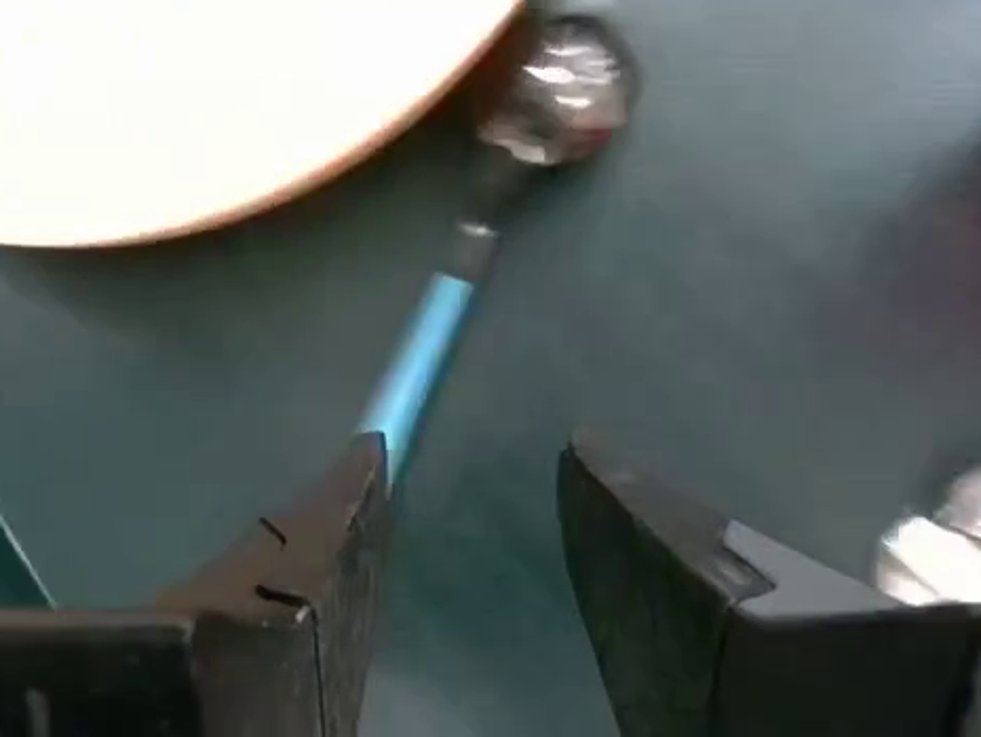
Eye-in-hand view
Only counting the approach direction, the blue-handled spoon at pixel [425, 379] is forward of the fingertip plane by 0.05 metres.
The sideways correction needed to align the end effector with the blue-handled spoon at pixel [425, 379] is 0.01 metres to the left.
